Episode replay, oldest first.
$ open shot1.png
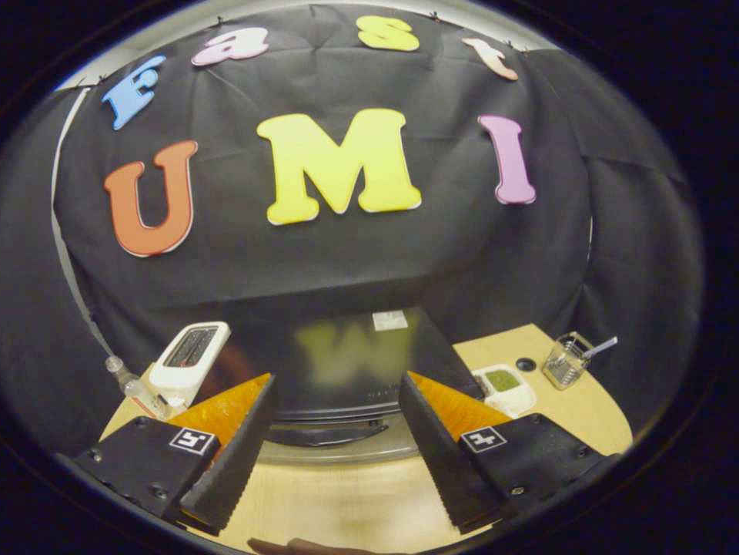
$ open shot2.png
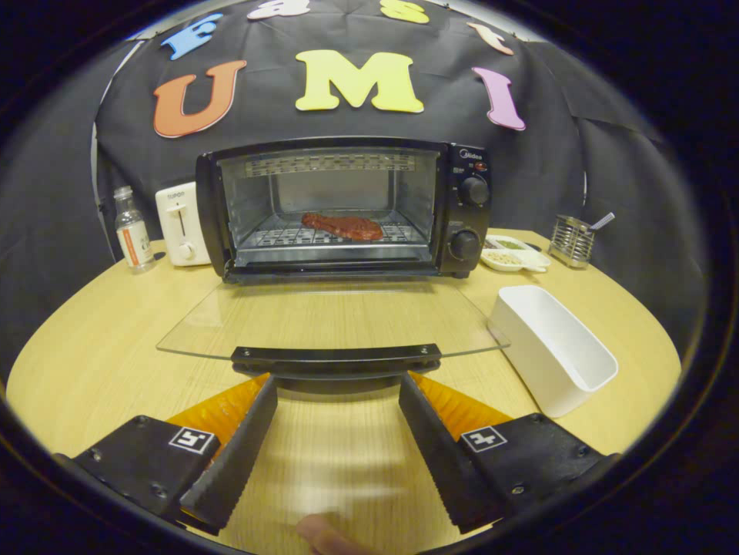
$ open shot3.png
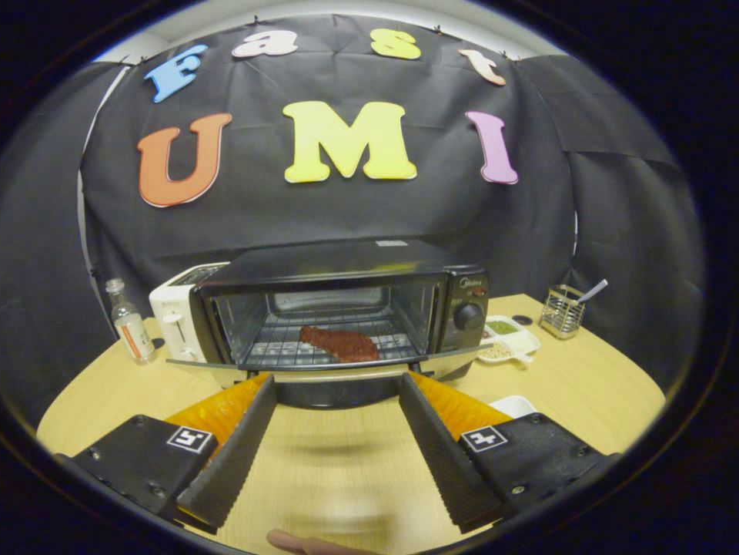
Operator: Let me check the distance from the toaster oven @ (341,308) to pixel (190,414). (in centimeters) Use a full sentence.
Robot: The distance of the toaster oven @ (341,308) from pixel (190,414) is about 41.2 centimeters.
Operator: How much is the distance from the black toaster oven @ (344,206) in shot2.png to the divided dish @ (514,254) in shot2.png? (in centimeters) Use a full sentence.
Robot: Taking depth into account, the black toaster oven @ (344,206) in shot2.png and the divided dish @ (514,254) in shot2.png are 34.6 centimeters apart.
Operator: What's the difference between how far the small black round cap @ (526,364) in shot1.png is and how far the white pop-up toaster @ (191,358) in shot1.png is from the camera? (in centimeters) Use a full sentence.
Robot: How much farther the small black round cap @ (526,364) in shot1.png is than the white pop-up toaster @ (191,358) in shot1.png from the camera: 13.4 centimeters.
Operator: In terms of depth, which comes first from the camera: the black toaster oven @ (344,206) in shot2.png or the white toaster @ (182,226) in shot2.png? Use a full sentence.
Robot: Measured from the camera, the closer of the black toaster oven @ (344,206) in shot2.png and the white toaster @ (182,226) in shot2.png is the white toaster.
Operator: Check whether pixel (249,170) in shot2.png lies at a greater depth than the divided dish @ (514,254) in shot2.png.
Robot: No.
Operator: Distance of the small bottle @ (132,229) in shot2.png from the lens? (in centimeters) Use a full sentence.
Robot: Looking through the camera, the small bottle @ (132,229) in shot2.png is about 29.3 centimeters away.
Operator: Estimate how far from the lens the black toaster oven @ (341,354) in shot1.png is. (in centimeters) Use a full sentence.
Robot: The black toaster oven @ (341,354) in shot1.png has a depth from the camera of 29.4 centimeters.
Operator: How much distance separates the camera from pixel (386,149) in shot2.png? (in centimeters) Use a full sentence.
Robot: The camera sees pixel (386,149) in shot2.png at a depth of 24.3 centimeters.
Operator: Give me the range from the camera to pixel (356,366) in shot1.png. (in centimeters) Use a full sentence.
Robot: In camera coordinates, pixel (356,366) in shot1.png has a depth of 27.1 centimeters.
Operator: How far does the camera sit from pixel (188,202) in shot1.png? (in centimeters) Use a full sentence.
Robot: The picture puts pixel (188,202) in shot1.png at a depth of 43.6 centimeters.
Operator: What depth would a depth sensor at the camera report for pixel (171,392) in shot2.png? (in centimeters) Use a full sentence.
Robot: In camera coordinates, pixel (171,392) in shot2.png has a depth of 13.2 centimeters.
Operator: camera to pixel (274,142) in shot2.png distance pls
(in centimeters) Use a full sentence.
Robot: The picture puts pixel (274,142) in shot2.png at a depth of 21.3 centimeters.
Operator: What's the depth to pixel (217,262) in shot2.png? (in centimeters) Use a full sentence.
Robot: The camera is separated from pixel (217,262) in shot2.png by 27.1 centimeters.
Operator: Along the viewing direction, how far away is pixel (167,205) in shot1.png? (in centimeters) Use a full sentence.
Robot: Measured from the camera, pixel (167,205) in shot1.png is 42.0 centimeters away.
